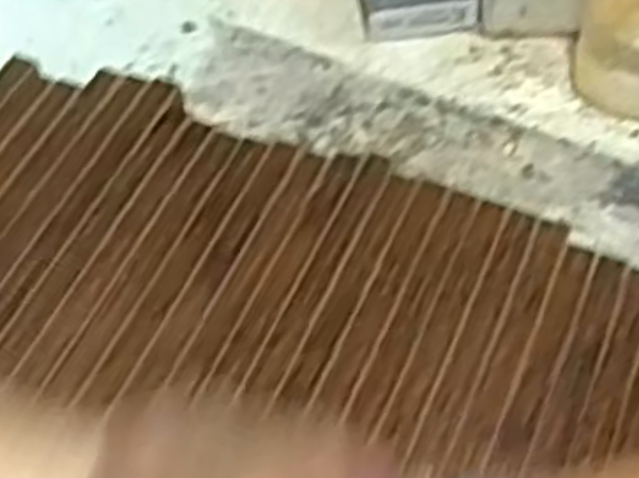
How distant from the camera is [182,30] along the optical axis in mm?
628

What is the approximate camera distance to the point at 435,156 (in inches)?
22.20

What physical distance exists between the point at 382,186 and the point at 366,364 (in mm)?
102

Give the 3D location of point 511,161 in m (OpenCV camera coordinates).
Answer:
(0.108, -0.043, 0.560)

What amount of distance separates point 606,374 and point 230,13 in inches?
14.34

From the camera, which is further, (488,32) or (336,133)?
(488,32)

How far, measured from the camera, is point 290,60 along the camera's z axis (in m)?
0.612

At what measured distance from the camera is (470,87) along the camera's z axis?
2.031 ft

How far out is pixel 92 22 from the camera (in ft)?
2.080

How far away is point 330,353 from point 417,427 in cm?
5.2

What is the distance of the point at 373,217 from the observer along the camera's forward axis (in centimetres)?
47.6

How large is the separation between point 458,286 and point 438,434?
76 mm

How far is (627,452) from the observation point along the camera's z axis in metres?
0.400

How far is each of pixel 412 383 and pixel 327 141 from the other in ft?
0.644

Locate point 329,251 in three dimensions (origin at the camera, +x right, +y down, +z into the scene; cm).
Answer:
(0.5, 0.6, 46.5)

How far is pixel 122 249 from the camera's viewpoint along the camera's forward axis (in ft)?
1.526

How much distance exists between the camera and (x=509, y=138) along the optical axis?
22.35 inches

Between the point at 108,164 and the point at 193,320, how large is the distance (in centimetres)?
10.2

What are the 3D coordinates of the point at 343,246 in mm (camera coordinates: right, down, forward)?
(11, 4, 466)
